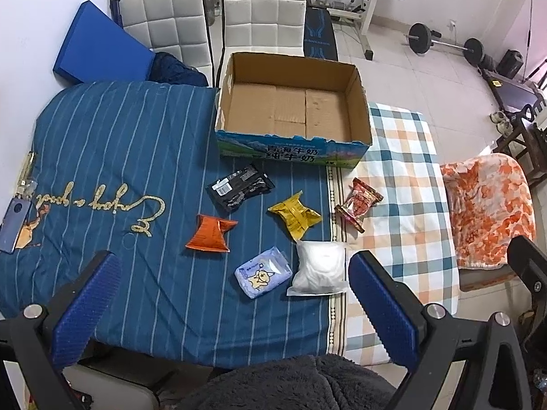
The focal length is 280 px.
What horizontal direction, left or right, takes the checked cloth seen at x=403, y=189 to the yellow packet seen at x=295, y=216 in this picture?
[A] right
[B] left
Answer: [B] left
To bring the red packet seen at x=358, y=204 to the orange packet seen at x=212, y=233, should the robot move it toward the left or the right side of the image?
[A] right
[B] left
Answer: [B] left
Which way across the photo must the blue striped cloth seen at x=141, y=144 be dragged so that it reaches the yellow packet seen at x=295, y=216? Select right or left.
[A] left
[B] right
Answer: [B] right
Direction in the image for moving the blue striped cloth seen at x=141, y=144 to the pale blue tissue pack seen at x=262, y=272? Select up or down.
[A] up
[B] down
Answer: [B] down
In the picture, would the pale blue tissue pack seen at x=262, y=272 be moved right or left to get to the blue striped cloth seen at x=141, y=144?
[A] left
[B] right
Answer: [A] left
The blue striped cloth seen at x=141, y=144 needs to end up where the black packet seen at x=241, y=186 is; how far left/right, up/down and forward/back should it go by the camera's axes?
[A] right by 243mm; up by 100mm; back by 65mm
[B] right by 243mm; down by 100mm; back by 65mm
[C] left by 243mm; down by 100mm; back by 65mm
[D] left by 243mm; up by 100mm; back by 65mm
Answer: [B] right by 243mm; down by 100mm; back by 65mm
